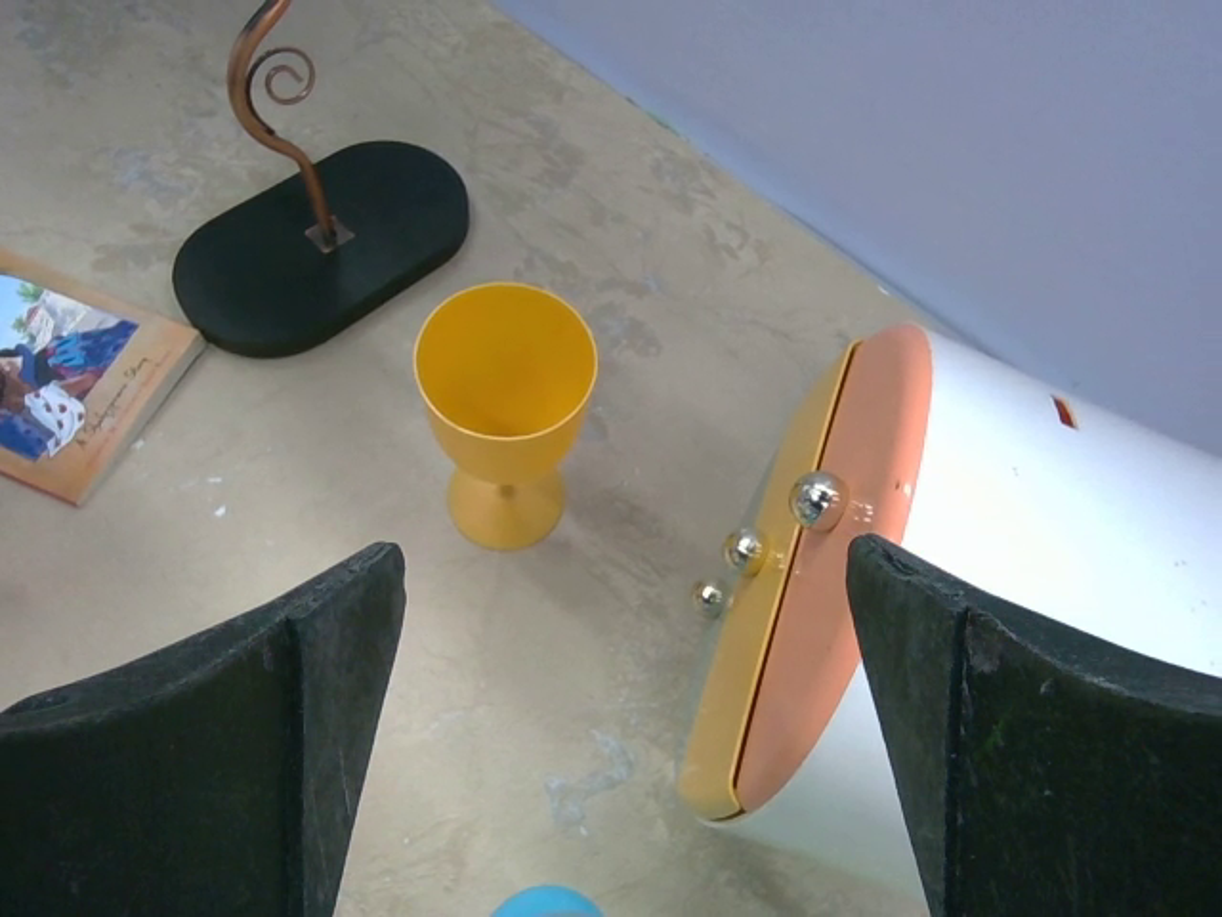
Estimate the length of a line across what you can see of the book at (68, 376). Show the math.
True span ≈ 13.4 cm
Edges: (23, 483), (103, 295)
Apparent span = √((103 − 23)² + (483 − 295)²) = 204 px
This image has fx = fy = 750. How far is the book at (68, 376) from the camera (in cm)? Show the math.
Depth = focal length × true span / apparent span = 750 × 13.4 / 204 = 49.3 cm
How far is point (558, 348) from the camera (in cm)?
37.5
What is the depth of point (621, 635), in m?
0.463
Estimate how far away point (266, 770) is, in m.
0.093
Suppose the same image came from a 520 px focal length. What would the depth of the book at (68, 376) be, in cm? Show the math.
Depth = focal length × true span / apparent span = 520 × 13.4 / 204 = 34.2 cm
